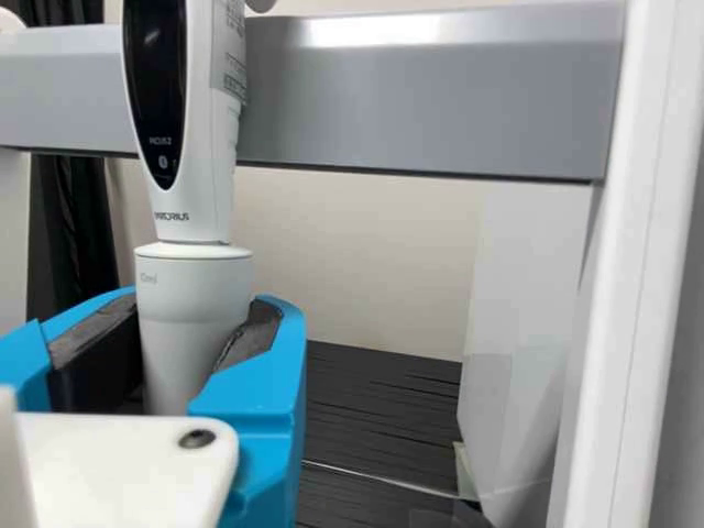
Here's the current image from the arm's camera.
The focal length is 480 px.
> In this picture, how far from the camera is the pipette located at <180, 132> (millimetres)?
106 millimetres
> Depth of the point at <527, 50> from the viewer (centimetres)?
14 centimetres
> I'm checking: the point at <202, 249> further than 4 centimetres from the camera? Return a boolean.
true
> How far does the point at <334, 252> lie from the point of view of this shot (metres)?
0.96 metres
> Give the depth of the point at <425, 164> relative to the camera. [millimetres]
152 millimetres
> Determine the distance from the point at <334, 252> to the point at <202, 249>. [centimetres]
85 centimetres
